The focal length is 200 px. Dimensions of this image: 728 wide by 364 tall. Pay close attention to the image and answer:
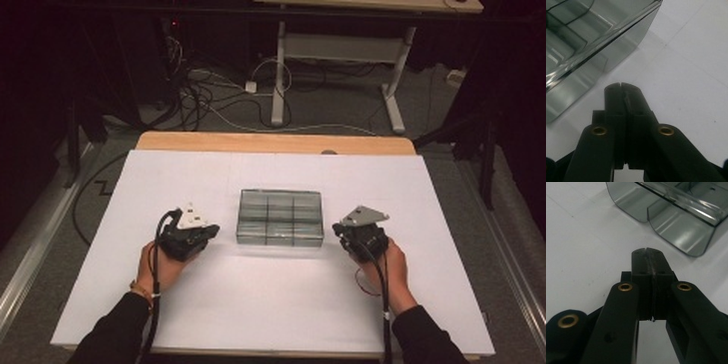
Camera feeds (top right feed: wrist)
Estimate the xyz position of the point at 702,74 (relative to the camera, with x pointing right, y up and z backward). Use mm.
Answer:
(60, 15, -197)

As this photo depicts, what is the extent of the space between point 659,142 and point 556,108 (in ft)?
0.270

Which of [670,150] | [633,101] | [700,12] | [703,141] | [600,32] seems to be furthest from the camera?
[700,12]

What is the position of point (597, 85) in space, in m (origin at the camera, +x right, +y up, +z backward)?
(-0.031, 0.004, -0.151)

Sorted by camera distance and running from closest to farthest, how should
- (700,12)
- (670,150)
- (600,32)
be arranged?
1. (670,150)
2. (600,32)
3. (700,12)

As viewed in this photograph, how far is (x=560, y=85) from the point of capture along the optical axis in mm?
106

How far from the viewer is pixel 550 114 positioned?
0.122m

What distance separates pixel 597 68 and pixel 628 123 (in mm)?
70

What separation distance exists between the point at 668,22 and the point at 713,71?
71mm

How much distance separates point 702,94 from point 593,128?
5.29 inches

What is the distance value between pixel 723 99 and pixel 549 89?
5.99 inches

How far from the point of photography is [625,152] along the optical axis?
8.0cm

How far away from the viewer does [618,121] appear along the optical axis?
0.078 meters

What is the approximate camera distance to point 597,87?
0.493ft

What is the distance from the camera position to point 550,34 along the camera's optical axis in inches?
6.30

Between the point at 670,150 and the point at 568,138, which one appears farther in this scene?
the point at 568,138

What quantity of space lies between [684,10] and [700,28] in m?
0.031

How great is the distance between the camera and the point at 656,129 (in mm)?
73

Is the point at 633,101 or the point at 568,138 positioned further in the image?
the point at 568,138

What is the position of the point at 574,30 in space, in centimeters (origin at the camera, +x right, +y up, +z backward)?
(-5.7, 5.5, -17.3)

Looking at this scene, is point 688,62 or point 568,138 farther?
point 688,62

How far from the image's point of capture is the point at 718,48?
0.227 meters

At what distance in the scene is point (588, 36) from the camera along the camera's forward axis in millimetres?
175
